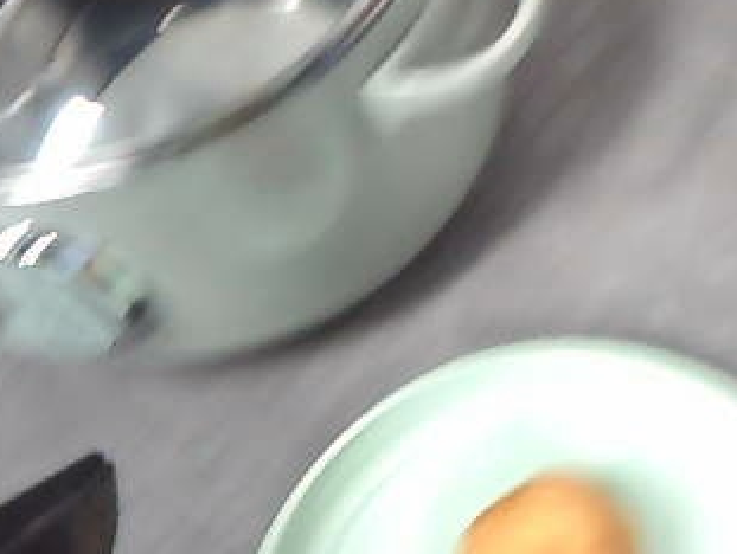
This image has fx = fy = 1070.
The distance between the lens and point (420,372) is 40 cm.
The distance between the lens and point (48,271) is 33 cm.
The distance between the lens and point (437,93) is 31 cm.
